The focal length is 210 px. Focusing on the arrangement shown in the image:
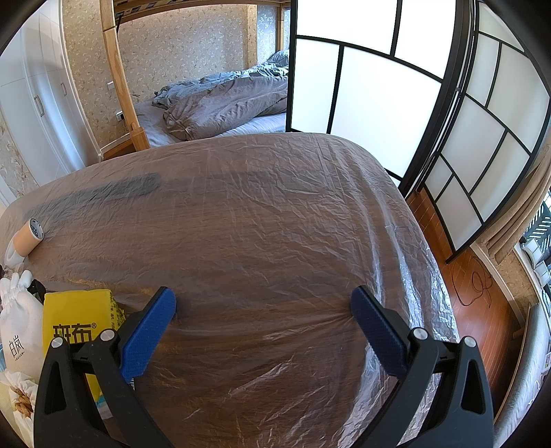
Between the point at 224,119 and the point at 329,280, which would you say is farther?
the point at 224,119

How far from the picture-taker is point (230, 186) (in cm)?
15.6

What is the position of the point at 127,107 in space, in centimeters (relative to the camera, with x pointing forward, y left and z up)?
(72.1, 66.8, 60.1)

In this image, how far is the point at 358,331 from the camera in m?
0.10

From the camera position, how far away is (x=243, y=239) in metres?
0.13

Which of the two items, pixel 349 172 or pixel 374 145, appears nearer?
pixel 349 172

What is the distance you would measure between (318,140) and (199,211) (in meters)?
0.14

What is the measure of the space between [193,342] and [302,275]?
2.70 inches

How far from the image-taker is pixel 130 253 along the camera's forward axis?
12.1cm

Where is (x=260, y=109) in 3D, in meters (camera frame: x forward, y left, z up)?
(1.090, 0.038, 0.716)

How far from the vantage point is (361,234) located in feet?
0.43

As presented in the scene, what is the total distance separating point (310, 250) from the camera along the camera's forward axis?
12.4 cm

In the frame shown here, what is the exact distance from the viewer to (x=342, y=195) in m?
0.15

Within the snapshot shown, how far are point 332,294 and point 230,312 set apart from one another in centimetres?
5.5

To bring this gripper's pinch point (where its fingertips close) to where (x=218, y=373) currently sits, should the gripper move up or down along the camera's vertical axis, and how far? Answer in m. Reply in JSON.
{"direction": "down", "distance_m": 0.031}

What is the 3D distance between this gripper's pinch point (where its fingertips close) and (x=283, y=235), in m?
0.04

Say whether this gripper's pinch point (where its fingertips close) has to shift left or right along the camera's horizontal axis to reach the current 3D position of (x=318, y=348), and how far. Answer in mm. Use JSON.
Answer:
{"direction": "right", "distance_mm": 24}

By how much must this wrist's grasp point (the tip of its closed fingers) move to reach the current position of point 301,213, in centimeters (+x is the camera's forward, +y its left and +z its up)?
(1.1, -2.2, 4.9)

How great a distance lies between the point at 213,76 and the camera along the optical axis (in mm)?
1719

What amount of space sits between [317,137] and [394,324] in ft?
0.62

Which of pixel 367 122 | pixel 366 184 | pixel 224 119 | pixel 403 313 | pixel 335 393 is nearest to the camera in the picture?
pixel 335 393

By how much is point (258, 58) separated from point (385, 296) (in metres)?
2.95

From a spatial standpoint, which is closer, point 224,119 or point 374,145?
point 374,145

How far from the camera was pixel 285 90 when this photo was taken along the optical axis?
118.2cm

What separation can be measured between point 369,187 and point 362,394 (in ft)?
0.49

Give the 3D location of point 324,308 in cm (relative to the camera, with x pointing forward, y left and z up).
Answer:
(10.4, -3.0, -4.0)

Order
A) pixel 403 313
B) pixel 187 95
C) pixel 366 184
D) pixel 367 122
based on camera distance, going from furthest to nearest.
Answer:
pixel 187 95
pixel 367 122
pixel 366 184
pixel 403 313
